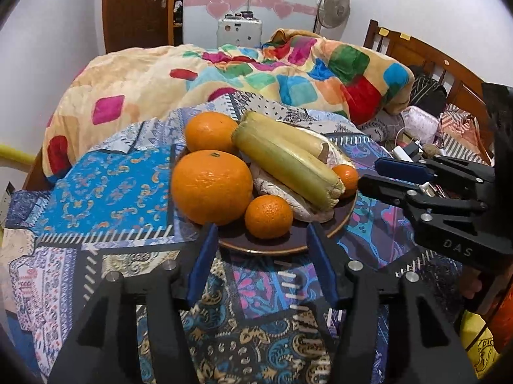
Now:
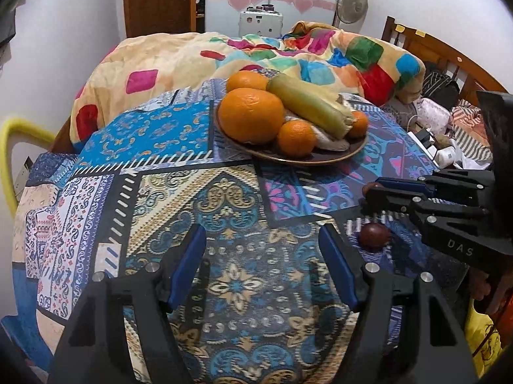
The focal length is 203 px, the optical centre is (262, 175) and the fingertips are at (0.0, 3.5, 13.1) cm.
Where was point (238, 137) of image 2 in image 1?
[197, 220]
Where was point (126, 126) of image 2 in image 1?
[84, 183]
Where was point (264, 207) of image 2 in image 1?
[232, 303]
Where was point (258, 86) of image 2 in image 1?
[222, 137]
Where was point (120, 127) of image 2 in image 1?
[78, 184]
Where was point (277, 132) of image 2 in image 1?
[244, 214]
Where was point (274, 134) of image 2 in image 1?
[241, 214]
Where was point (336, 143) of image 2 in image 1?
[318, 216]
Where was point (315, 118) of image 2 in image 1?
[292, 184]
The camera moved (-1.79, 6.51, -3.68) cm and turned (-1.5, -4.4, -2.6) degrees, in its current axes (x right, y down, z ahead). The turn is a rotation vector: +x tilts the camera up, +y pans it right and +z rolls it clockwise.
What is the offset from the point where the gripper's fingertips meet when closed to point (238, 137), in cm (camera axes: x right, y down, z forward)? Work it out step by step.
Match in image 1: (197, 220)
Lens distortion: small
With the camera's turn undone = (197, 220) rotated by (1.5, 4.4, 2.6) degrees = (212, 211)
Parallax in y = 211 - 137 = 74 px
Pixels from centre = 211 - 175 = 36 px
Depth = (focal length · move down - pixels from centre · move ahead) / parallax = (203 · 6.51 - 36 · (-3.68)) / 74 = (1321.53 - (-132.48)) / 74 = 1454.01 / 74 = 19.6 cm
Right of the camera = (x - centre x) · depth / focal length = (238 - 262) · 19.6 / 203 = -2.3 cm
Down from the camera = (y - centre y) · depth / focal length = (137 - 175) · 19.6 / 203 = -3.7 cm
From the fingertips = (right, down, depth) - fingertips = (-2.3, -3.7, 19.6) - (0.0, 3.5, 13.1) = (-2.3, -7.2, 6.5) cm
Between the fingers? no
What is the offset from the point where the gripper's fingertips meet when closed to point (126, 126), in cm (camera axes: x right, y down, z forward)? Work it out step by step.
Match in image 1: (84, 183)
Lens distortion: too large to triangulate
Depth ≈ 23.6 cm
Right of the camera ≈ -19.5 cm
Down from the camera ≈ -7.0 cm
From the fingertips = (right, down, depth) - fingertips = (-19.5, -7.0, 23.6) - (0.0, 3.5, 13.1) = (-19.5, -10.5, 10.5) cm
Between the fingers? no
